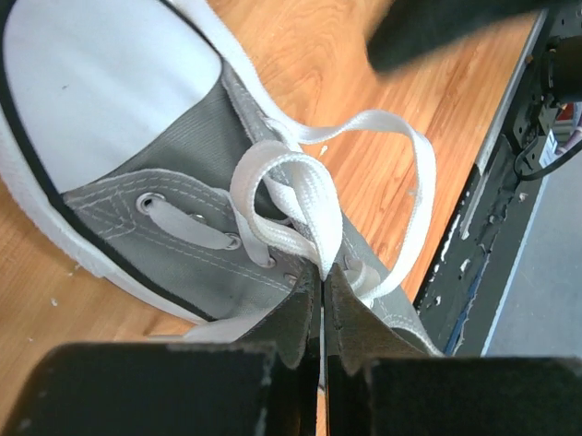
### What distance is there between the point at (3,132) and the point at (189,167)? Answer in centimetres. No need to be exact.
5 cm

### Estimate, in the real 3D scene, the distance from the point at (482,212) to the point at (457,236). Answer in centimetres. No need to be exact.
4 cm

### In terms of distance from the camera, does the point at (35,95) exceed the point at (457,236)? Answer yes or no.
no

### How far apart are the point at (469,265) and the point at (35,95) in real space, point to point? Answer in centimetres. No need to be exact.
33 cm

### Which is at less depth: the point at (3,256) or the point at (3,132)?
the point at (3,132)

